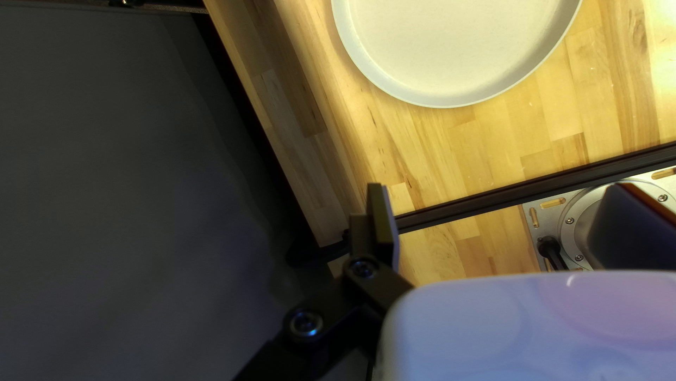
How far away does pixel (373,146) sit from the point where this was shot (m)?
I'd estimate 0.481 m.
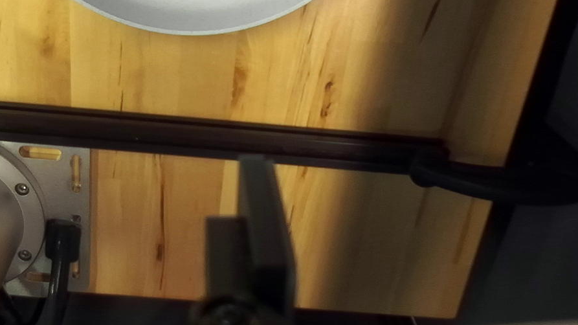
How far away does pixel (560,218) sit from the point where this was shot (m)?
I'd estimate 0.518 m.
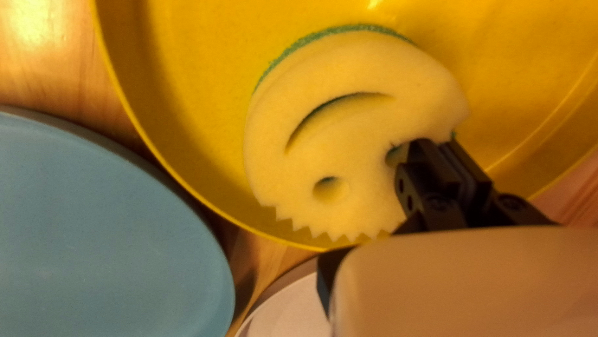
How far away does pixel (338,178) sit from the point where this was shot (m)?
I'd estimate 0.167 m.
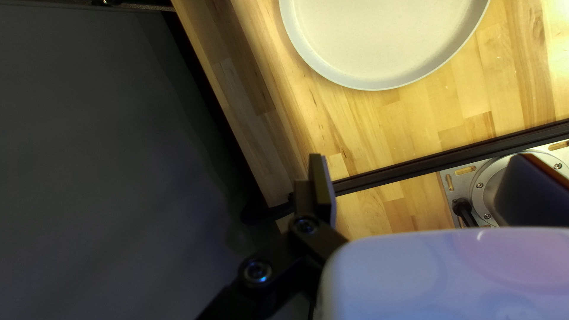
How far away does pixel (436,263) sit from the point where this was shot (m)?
I'd estimate 0.070 m.
